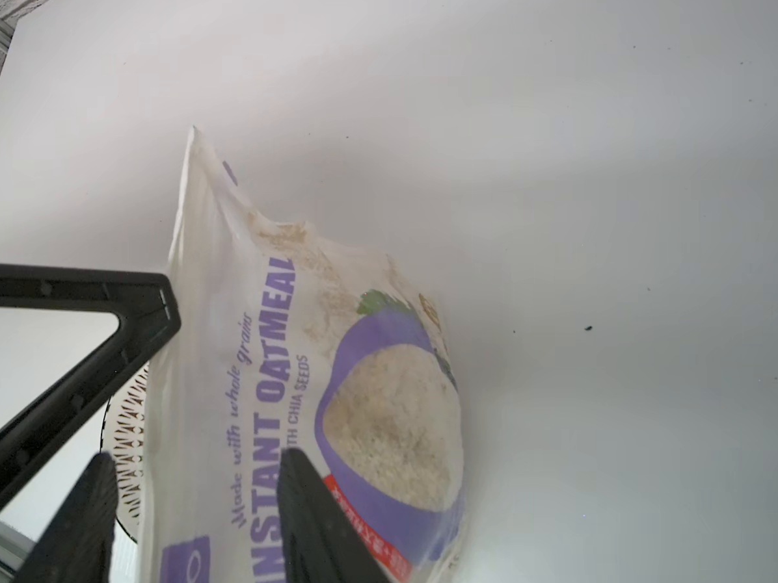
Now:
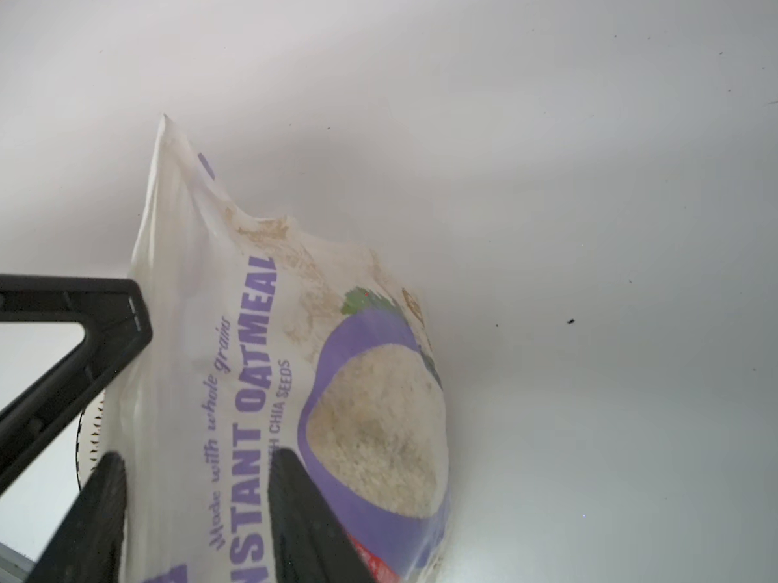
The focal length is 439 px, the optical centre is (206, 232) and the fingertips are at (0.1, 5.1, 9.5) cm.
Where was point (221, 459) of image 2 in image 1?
[243, 444]
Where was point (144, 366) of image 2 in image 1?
[172, 355]
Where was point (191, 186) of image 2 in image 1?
[216, 191]
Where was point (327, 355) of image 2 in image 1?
[343, 352]
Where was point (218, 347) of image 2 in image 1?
[240, 340]
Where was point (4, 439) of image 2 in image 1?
[49, 414]
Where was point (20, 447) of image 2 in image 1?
[64, 420]
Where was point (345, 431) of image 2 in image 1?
[360, 425]
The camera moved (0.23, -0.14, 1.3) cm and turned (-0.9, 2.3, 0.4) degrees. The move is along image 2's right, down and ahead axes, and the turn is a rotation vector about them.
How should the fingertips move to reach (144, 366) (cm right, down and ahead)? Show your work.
Same point in image 1: (172, 355)
Lens distortion: small
With the camera's turn undone = (172, 355) rotated by (0.9, -2.3, -0.4) degrees = (155, 348)
Parallax in y = 348 - 366 = -18 px
Pixels from centre = 348 - 232 = 116 px
Depth = (focal length * move down - pixels from centre * move ahead) / parallax = (439 * (-0.14) - 116 * 1.3) / (-18) = (-61.46 - 150.8) / (-18) = -212.26 / (-18) = 11.8 cm
Right of the camera: about -1.7 cm
Down from the camera: about 3.4 cm
From the fingertips = (right, down, depth) - fingertips = (-1.7, 3.4, 11.8) - (0.1, 5.1, 9.5) = (-1.8, -1.7, 2.3) cm
Between the fingers? no
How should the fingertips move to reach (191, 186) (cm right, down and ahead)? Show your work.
Same point in image 1: (216, 191)
Lens distortion: small
With the camera's turn undone = (216, 191) rotated by (0.9, -2.3, -0.4) degrees = (198, 184)
Parallax in x = 198 - 191 = 7 px, too small to triangulate
Depth: about 14.0 cm
Right of the camera = (x - centre x) * depth / focal length = (191 - 206) * 14.0 / 439 = -0.5 cm
Down from the camera = (y - centre y) * depth / focal length = (186 - 232) * 14.0 / 439 = -1.5 cm
From the fingertips = (right, down, depth) - fingertips = (-0.5, -1.5, 14.0) - (0.1, 5.1, 9.5) = (-0.6, -6.6, 4.5) cm
Between the fingers? no
